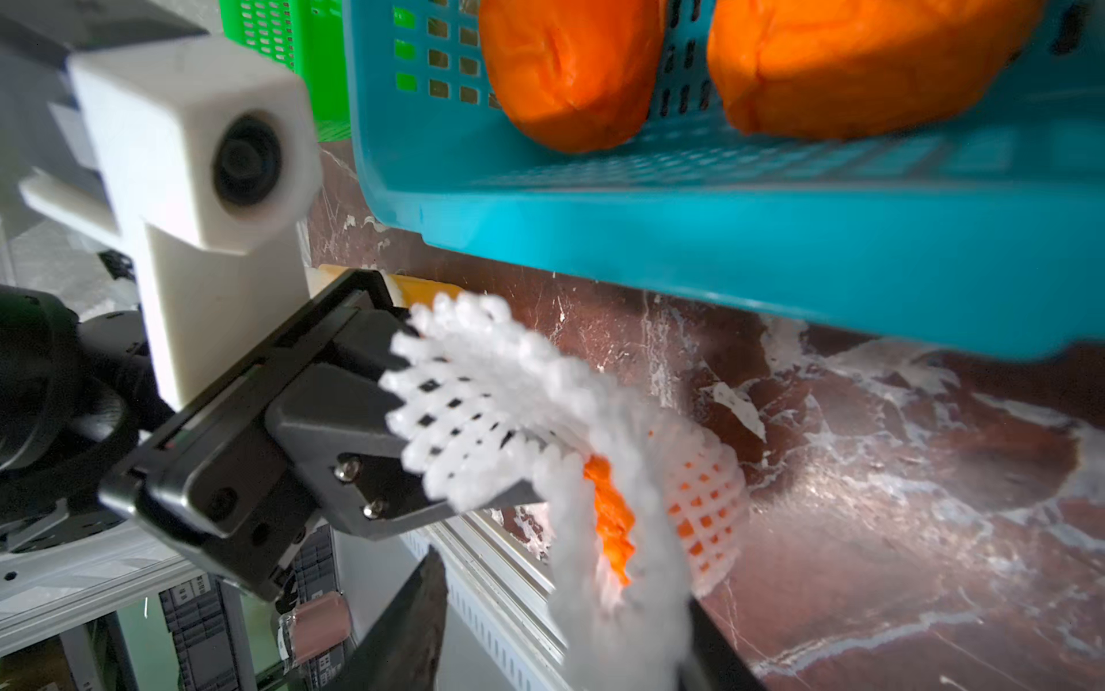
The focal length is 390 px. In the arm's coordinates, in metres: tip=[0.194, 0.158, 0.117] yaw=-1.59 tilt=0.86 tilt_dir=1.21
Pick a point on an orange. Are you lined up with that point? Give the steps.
Orange: pixel (570, 53)
Where the gripper would land if it went straight down: (734, 435)
Gap right in the image ≈ -0.041 m
Gap up in the image ≈ 0.132 m
Image right, in the arm's axes = (cos(yaw), sin(yaw)) = (cos(-1.59), sin(-1.59)) = (-0.019, -1.000)
Image up, in the arm's axes = (-sin(yaw), cos(yaw)) = (1.000, -0.019)
Move = gap right × image right + gap up × image up = -0.041 × (-0.019, -1.000) + 0.132 × (1.000, -0.019) = (0.133, 0.038) m
Target = tip + move = (0.194, 0.158) + (0.133, 0.038) = (0.327, 0.196) m
Length of the move = √(0.133² + 0.038²) = 0.138 m
Lined up (within 0.02 m)? 0.138 ≥ 0.02, so no
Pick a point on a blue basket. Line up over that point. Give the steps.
Blue basket: pixel (934, 234)
Where the gripper would land if it went straight down: (734, 435)
Gap right in the image ≈ 0.057 m
Gap up in the image ≈ 0.072 m
Image right, in the arm's axes = (cos(yaw), sin(yaw)) = (cos(-1.59), sin(-1.59)) = (-0.019, -1.000)
Image up, in the arm's axes = (-sin(yaw), cos(yaw)) = (1.000, -0.019)
Move = gap right × image right + gap up × image up = 0.057 × (-0.019, -1.000) + 0.072 × (1.000, -0.019) = (0.071, -0.058) m
Target = tip + move = (0.194, 0.158) + (0.071, -0.058) = (0.265, 0.100) m
Length of the move = √(0.071² + (-0.058)²) = 0.092 m
Lined up before moving (within 0.02 m)? 0.092 ≥ 0.02, so no
